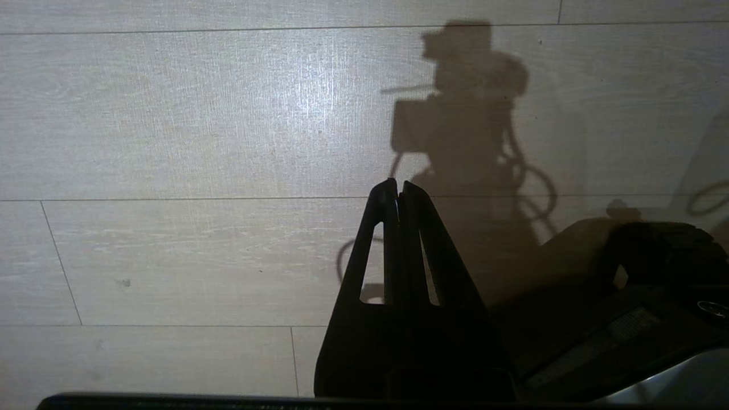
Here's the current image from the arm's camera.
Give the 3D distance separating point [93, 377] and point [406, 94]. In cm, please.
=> That's roughly 64.8 centimetres.
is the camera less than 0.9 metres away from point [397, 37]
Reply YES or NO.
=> YES.
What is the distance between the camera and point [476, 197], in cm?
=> About 46.8 centimetres.
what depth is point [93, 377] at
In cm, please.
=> Approximately 58.4 centimetres.
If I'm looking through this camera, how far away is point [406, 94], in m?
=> The depth is 0.427 metres.
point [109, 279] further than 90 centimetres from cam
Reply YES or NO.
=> NO.
